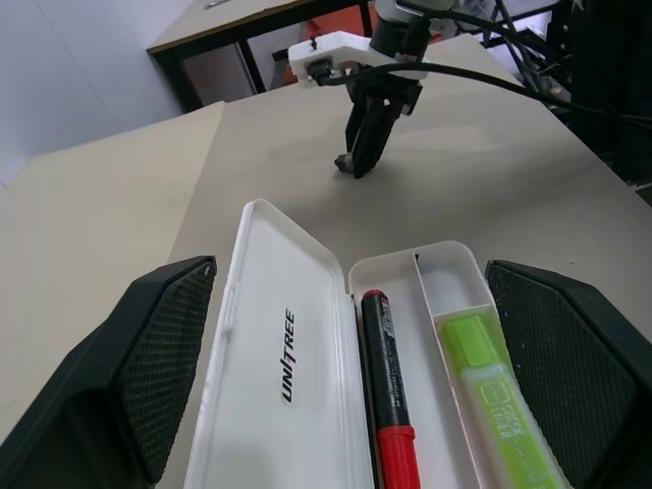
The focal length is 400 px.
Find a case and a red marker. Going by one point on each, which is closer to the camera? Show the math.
Case: pixel (281, 423), depth ≈ 16.8 cm
Red marker: pixel (394, 433), depth ≈ 19.4 cm
Comparison: 16.8 < 19.4
Closer: case
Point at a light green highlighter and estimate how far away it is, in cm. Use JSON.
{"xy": [522, 458], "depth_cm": 17.5}
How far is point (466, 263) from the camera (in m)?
0.27
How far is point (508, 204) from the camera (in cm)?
31.1
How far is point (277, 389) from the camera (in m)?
0.18
